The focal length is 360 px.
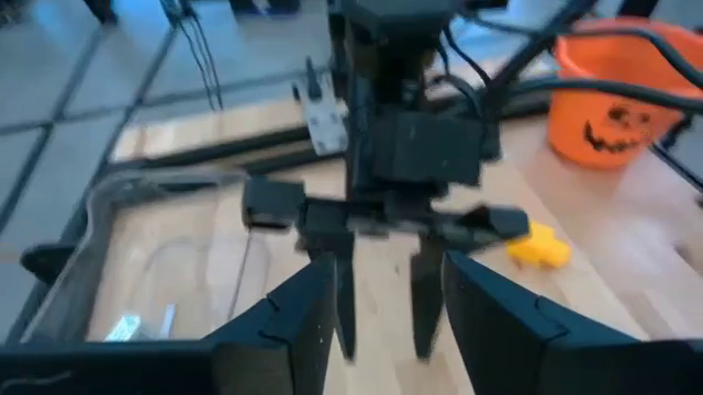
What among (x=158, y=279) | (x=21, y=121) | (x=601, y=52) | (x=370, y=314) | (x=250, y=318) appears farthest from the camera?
(x=21, y=121)

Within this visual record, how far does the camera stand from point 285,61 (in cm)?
233.0

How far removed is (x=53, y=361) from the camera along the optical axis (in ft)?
0.116

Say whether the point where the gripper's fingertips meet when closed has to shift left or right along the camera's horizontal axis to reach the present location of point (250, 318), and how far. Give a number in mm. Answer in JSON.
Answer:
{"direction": "left", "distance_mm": 29}

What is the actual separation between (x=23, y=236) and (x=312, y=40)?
1987 mm

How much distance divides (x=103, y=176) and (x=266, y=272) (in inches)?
11.16

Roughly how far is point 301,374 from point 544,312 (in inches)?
1.85

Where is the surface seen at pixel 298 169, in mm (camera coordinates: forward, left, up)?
(499, 79, 44)

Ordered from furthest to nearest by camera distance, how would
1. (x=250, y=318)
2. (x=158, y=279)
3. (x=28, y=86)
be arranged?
1. (x=28, y=86)
2. (x=158, y=279)
3. (x=250, y=318)

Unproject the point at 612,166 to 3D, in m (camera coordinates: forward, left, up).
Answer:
(0.453, -0.332, 0.045)

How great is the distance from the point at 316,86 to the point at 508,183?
0.337 meters

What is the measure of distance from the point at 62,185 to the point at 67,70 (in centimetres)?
128.9

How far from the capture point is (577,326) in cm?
6.1

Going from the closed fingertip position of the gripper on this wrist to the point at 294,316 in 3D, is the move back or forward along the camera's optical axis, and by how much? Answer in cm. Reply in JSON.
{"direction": "back", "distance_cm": 4.3}

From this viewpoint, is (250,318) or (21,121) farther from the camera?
(21,121)

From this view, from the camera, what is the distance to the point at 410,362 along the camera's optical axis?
32.7cm

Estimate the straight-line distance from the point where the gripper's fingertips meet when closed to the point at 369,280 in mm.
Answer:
283

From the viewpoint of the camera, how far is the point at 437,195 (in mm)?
218

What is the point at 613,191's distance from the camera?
43.8cm

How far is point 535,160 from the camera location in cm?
48.0

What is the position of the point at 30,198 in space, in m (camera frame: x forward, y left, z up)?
(1.738, 1.602, 0.016)

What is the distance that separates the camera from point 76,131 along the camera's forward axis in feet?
6.800

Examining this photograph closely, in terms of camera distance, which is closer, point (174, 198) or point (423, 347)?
point (423, 347)

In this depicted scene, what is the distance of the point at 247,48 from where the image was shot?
97.89 inches

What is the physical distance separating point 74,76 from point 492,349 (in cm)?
326.5

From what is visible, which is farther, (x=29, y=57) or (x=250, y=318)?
(x=29, y=57)

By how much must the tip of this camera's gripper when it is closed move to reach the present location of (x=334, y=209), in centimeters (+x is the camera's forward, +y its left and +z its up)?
(10.1, 2.2, 1.4)
